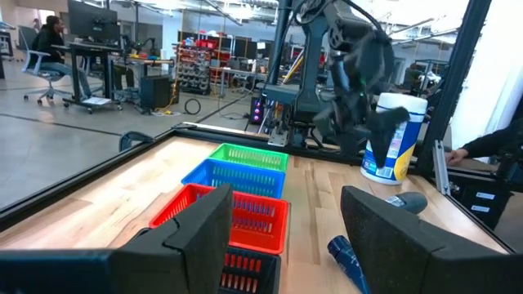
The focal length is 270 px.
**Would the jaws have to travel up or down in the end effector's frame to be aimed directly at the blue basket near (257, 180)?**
down

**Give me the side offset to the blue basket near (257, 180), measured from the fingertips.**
left 22 mm

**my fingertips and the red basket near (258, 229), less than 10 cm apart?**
no

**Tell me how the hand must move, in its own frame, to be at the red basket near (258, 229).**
left 18 mm; down 176 mm; forward 212 mm

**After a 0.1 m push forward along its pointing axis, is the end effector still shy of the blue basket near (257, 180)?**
yes

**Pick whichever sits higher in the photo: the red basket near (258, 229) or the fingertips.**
the fingertips

